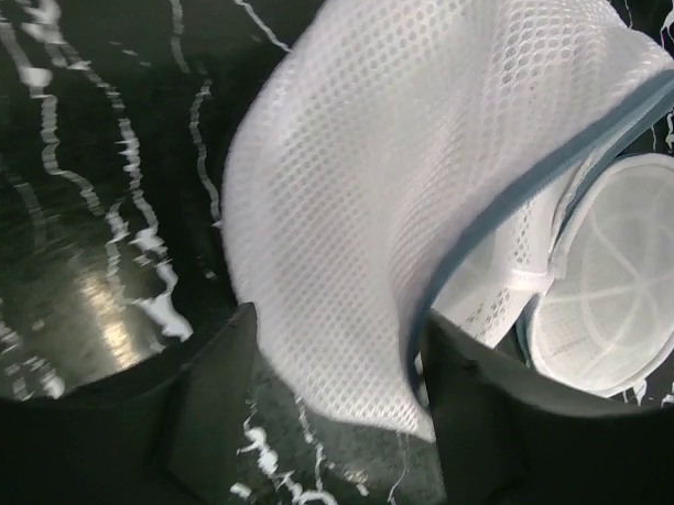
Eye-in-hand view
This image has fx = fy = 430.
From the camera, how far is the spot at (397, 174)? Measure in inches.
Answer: Somewhere near 6.0 in.
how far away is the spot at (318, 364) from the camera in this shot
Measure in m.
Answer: I'd estimate 0.172 m.
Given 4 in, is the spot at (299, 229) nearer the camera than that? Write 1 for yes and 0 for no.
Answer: 0
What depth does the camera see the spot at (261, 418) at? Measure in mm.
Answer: I'd estimate 211 mm.
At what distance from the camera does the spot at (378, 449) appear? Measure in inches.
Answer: That's 9.4 in.
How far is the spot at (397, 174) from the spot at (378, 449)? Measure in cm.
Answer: Looks like 16.2 cm.
